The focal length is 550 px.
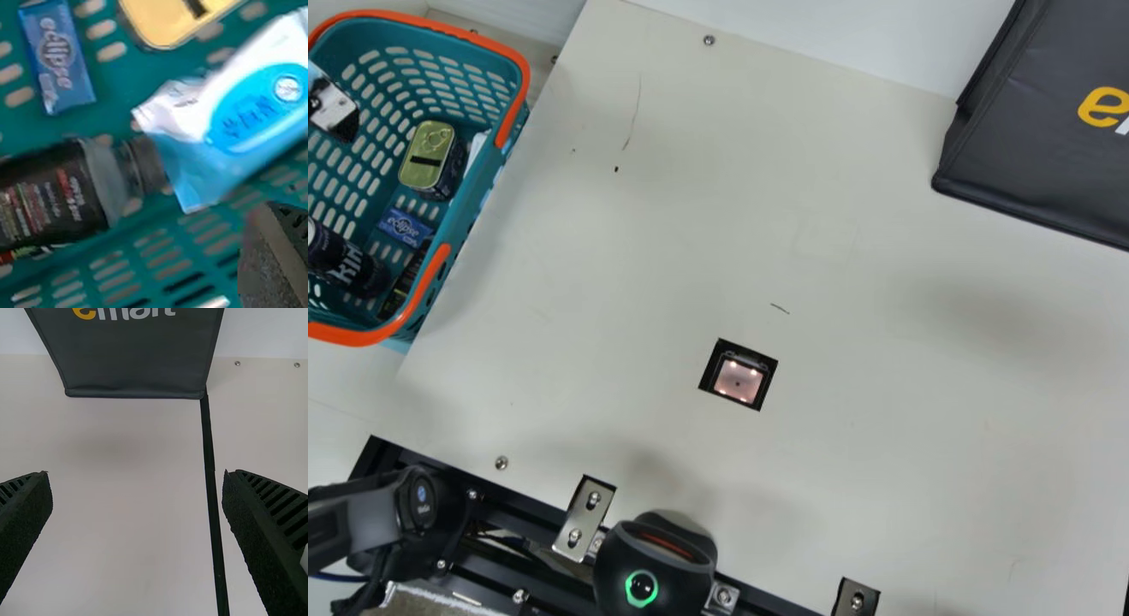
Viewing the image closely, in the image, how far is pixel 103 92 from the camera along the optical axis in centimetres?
39.5

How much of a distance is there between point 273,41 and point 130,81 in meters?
0.099

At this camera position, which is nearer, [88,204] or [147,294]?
[147,294]

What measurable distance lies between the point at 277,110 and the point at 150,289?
5.58 inches

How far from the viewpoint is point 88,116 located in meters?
0.393

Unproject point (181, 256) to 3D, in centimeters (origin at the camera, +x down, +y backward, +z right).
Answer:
(6.2, -33.6, 1.6)

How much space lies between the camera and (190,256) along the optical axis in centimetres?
33.2

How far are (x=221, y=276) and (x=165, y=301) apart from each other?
0.106 ft

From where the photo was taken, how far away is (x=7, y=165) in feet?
1.101

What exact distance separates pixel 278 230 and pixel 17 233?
9.72 inches

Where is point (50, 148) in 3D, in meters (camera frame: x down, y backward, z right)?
(-0.003, -0.343, -0.066)

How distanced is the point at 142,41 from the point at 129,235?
0.439ft

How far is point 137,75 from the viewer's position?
1.307ft

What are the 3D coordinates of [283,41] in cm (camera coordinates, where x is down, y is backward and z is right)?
(-7.2, -37.2, 8.2)

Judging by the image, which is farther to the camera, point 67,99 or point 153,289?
point 67,99

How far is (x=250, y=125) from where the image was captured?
0.366 meters

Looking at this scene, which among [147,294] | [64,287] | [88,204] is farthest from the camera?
[64,287]

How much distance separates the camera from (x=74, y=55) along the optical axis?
37.0cm

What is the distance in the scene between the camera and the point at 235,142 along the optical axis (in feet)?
1.198

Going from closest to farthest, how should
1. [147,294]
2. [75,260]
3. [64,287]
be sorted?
[147,294] → [64,287] → [75,260]

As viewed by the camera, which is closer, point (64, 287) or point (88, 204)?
point (88, 204)

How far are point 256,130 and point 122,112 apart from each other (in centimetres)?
9.4

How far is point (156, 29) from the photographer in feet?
1.164
